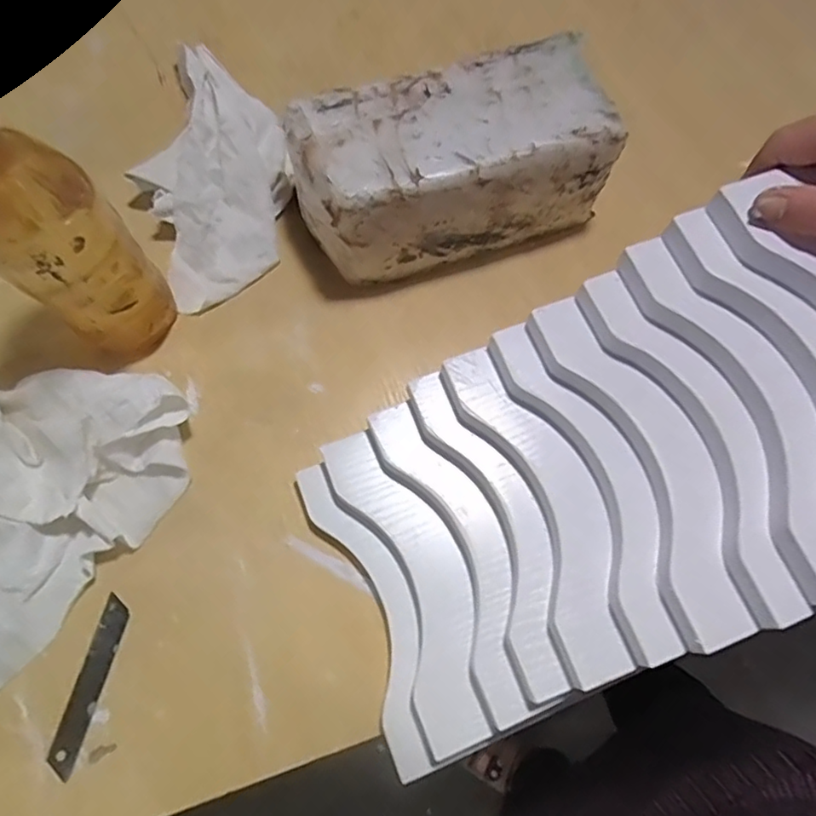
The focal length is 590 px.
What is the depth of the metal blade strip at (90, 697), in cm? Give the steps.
Endpoints: (120, 600), (56, 772)
True span ≈ 11.1 cm
Span in pixels = √((120 − 56)² + (772 − 600)²) = 184 px
Depth = focal length × true span ÷ span in pixels = 590 × 11.1 ÷ 184 = 35.6 cm
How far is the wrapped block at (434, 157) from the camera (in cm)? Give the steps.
Endpoints: (298, 207), (624, 125)
True span ≈ 24.7 cm
Span in pixels = √((624 − 298)² + (207 − 125)²) = 336 px
Depth = focal length × true span ÷ span in pixels = 590 × 24.7 ÷ 336 = 43.4 cm
